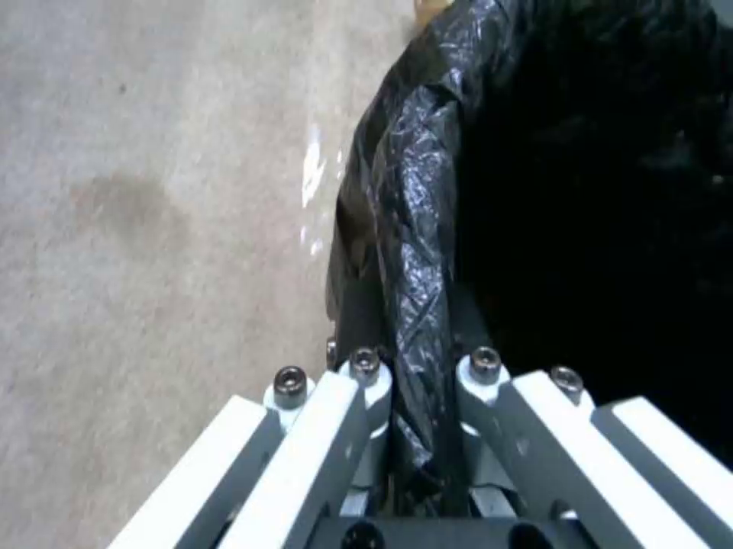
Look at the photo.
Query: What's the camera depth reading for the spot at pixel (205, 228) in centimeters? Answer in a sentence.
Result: Looking through the camera, the spot at pixel (205, 228) is about 38.5 cm away.
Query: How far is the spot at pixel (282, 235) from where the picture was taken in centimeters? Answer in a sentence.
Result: In this image, the depth of the spot at pixel (282, 235) is roughly 40.6 cm.
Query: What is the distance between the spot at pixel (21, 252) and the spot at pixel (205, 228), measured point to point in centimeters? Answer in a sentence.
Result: distance from the spot at pixel (21, 252) to the spot at pixel (205, 228) is roughly 15.5 cm
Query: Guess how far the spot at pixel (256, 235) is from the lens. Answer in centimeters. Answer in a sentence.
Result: In camera coordinates, the spot at pixel (256, 235) has a depth of 39.9 cm.
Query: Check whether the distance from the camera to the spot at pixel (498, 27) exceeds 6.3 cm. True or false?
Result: true
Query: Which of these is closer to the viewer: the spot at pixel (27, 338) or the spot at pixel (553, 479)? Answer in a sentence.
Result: Of the spot at pixel (27, 338) and the spot at pixel (553, 479), the one in front from the camera's view is the spot at pixel (553, 479).
